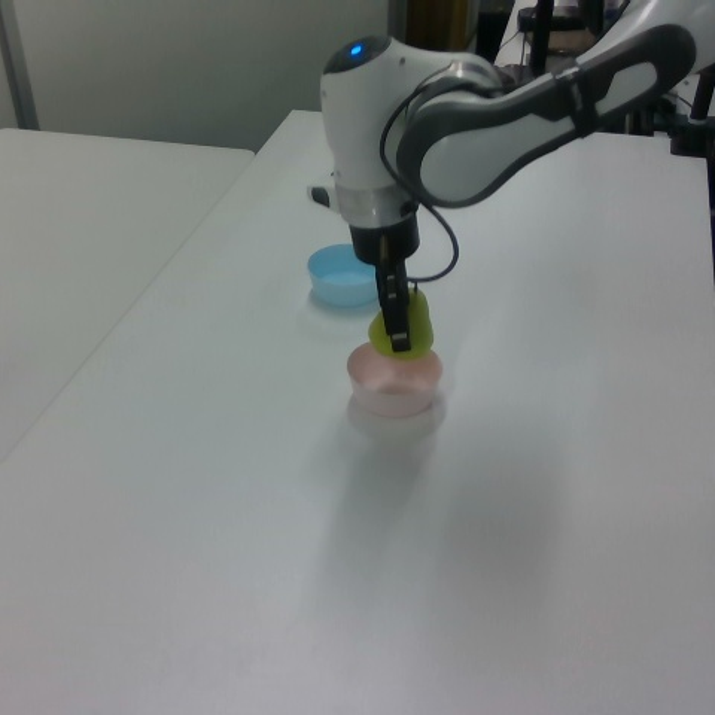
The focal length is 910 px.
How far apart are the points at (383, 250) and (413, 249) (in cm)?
3.6
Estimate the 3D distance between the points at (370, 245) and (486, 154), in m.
0.209
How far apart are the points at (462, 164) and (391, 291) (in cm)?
21.6
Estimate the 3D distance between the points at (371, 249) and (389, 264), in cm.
2.6
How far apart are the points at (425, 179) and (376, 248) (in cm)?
16.8
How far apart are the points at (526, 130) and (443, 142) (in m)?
0.072
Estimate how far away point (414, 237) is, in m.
0.993
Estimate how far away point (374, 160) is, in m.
0.916
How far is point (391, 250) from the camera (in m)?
0.987
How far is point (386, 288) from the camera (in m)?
1.012
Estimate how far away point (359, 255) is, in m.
1.011
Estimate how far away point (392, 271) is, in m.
1.003
